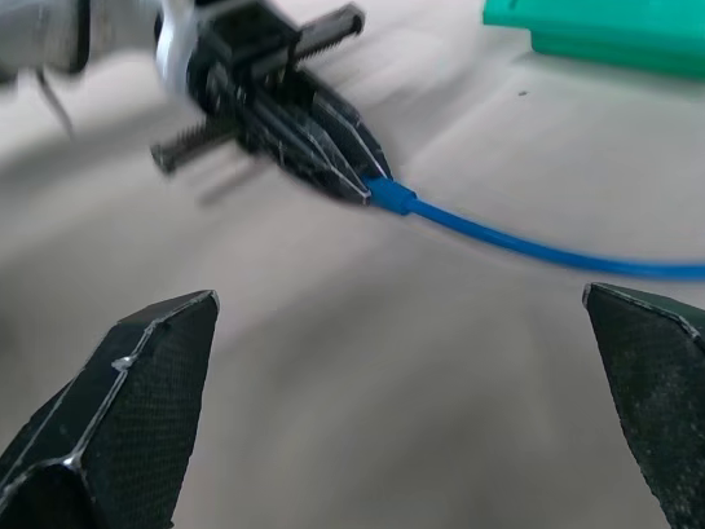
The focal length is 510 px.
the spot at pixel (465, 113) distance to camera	22.9cm
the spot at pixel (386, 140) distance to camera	22.7cm
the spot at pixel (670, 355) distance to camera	7.5cm
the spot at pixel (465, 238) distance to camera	17.2cm
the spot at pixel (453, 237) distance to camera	17.4cm
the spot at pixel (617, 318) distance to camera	9.1cm
